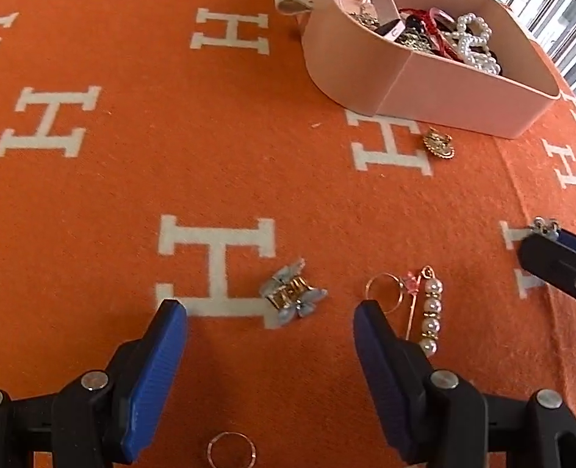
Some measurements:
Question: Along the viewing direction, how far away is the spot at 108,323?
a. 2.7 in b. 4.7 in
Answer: b. 4.7 in

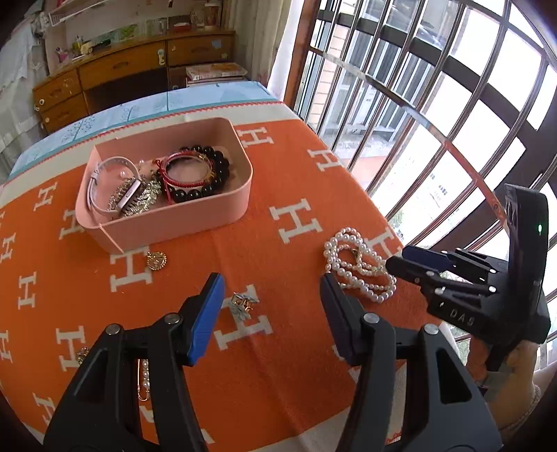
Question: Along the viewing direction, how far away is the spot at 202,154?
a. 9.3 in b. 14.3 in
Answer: a. 9.3 in

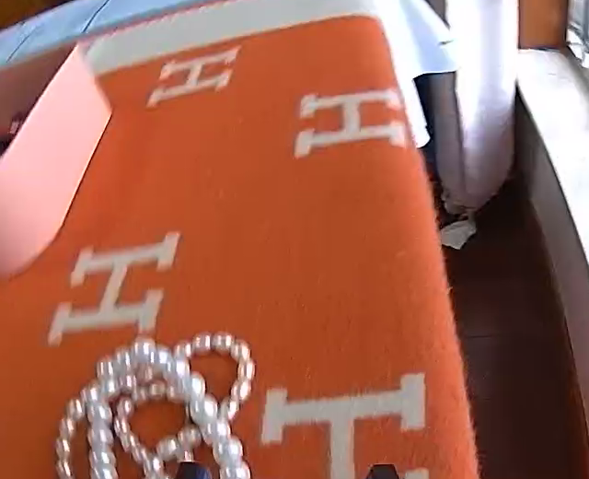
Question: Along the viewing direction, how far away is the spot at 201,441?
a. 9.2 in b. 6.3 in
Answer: b. 6.3 in

